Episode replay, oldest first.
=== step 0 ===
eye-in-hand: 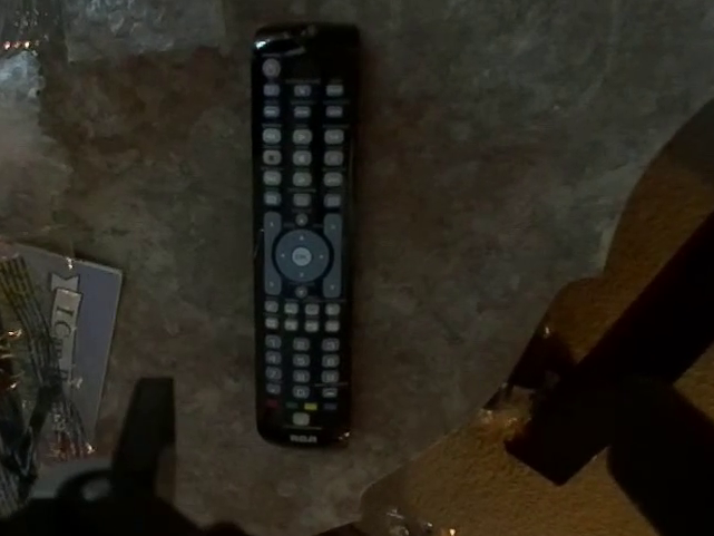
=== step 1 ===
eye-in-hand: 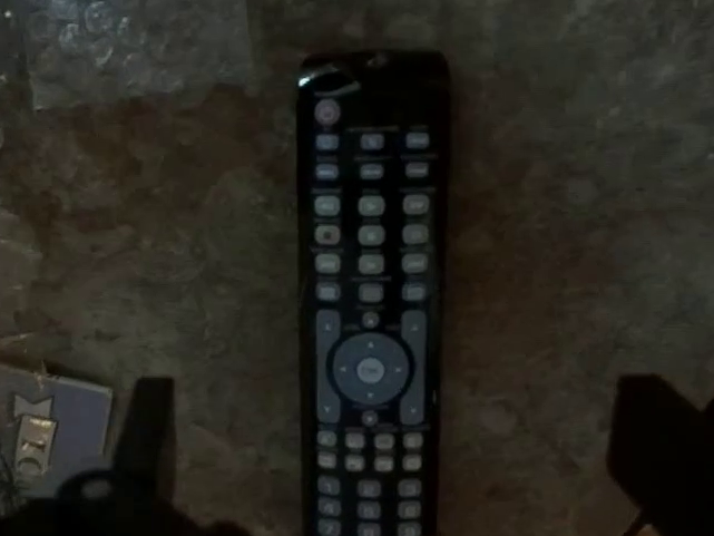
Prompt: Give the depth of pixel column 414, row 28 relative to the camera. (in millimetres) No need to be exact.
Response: It's about 277 millimeters away.

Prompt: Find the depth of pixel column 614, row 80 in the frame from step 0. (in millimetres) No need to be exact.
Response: The depth is 378 millimeters.

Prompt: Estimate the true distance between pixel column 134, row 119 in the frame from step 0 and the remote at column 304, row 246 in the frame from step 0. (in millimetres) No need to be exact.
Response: It's about 109 millimeters.

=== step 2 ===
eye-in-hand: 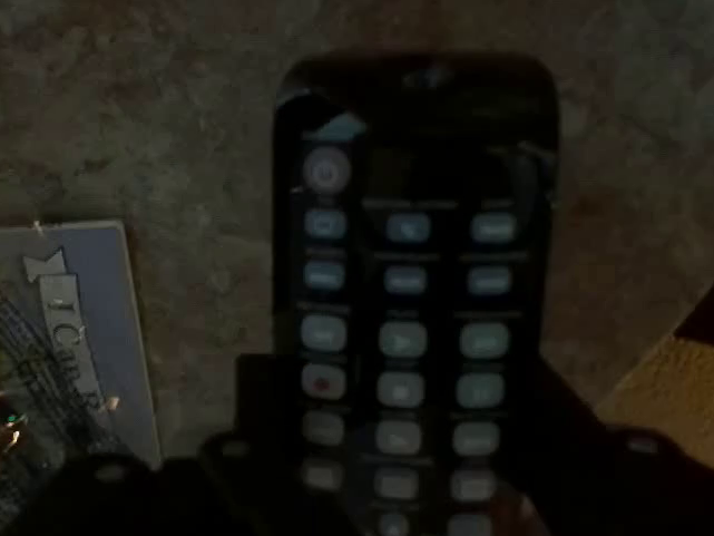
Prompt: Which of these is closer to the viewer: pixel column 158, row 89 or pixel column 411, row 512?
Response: Going with pixel column 411, row 512.

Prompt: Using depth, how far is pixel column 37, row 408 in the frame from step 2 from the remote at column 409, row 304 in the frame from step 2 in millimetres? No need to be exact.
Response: approx 194 millimeters

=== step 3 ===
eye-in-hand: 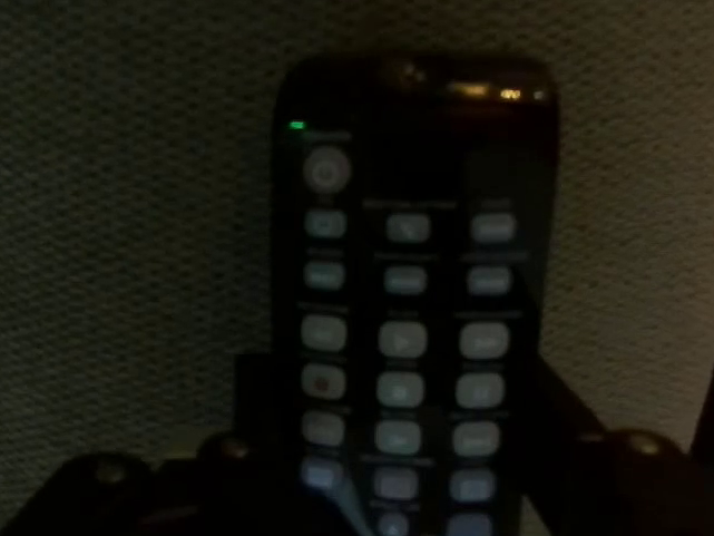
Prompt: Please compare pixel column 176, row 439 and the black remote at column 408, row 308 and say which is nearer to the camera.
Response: Going with the black remote at column 408, row 308.

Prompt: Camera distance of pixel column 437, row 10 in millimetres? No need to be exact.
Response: It's about 170 millimeters away.

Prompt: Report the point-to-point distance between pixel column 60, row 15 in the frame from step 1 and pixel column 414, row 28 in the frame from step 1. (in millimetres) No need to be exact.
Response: Estimated: 120 millimeters.

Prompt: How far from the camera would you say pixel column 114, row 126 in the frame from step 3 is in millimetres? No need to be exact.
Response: Pixel column 114, row 126 in the frame from step 3 sits about 172 millimeters away.

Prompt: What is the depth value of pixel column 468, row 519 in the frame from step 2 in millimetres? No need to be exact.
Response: It's roughly 154 millimeters from the lens.

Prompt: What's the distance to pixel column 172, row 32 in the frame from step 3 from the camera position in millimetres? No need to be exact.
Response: Somewhere near 165 millimeters.

